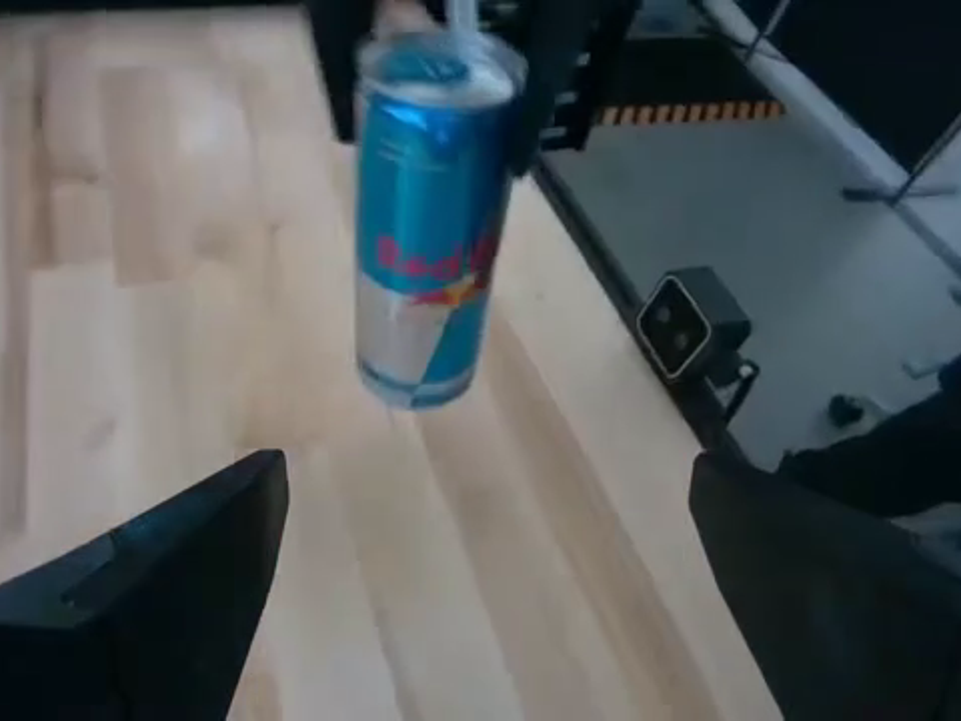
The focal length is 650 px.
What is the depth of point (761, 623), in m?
0.088
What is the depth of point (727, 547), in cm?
9.5
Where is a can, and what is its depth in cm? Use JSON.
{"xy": [441, 79], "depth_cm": 19.0}
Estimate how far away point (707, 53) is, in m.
2.418
